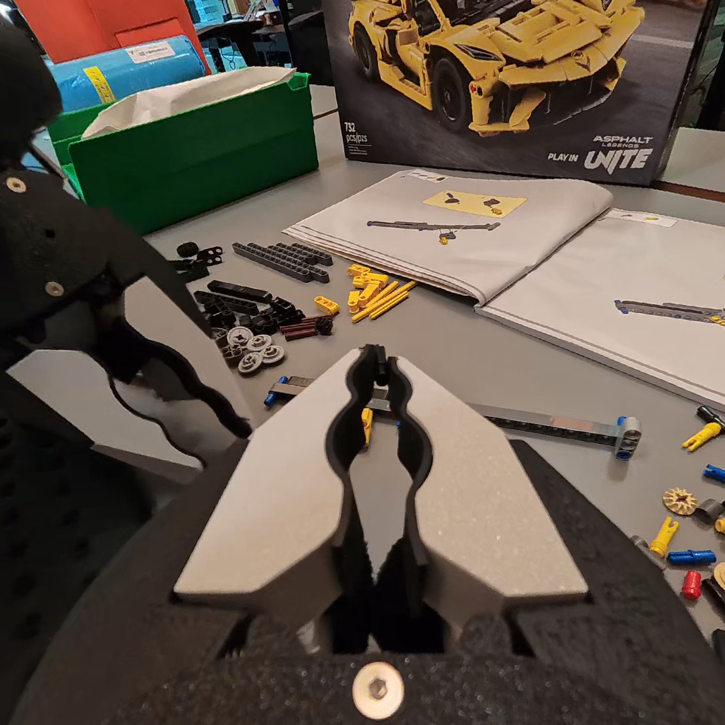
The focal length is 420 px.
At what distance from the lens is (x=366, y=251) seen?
1.272 feet

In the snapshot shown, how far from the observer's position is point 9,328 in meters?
0.171

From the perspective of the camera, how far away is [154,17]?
121.4 cm

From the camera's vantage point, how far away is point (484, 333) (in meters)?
0.286

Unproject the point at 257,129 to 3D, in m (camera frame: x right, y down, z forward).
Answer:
(-0.120, -0.271, 0.533)

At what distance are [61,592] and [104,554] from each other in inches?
0.77

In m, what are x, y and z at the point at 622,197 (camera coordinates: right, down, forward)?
(0.248, -0.153, 0.398)

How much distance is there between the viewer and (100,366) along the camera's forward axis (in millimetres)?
187

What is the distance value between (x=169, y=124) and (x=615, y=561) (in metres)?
0.553

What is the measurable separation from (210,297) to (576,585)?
0.359 metres

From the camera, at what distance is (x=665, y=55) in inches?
13.85

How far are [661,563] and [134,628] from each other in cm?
18.3

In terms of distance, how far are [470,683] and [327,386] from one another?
0.079m

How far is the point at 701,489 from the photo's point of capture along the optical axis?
17.6 cm

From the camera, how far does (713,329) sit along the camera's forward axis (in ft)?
0.802

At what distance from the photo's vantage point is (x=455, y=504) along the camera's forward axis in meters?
0.076

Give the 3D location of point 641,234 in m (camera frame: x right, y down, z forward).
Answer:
(0.228, -0.101, 0.336)
